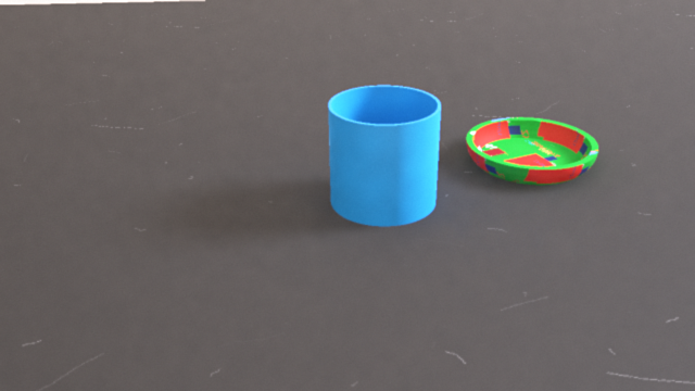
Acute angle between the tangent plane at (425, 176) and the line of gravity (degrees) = 0
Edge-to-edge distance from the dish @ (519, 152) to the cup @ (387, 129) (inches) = 2
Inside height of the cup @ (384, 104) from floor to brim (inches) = 3
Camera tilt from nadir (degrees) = 62
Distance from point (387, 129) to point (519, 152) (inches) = 7
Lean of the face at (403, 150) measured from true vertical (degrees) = 0
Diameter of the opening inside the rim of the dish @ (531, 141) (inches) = 4
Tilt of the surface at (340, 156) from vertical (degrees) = 0
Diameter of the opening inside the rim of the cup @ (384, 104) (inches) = 3
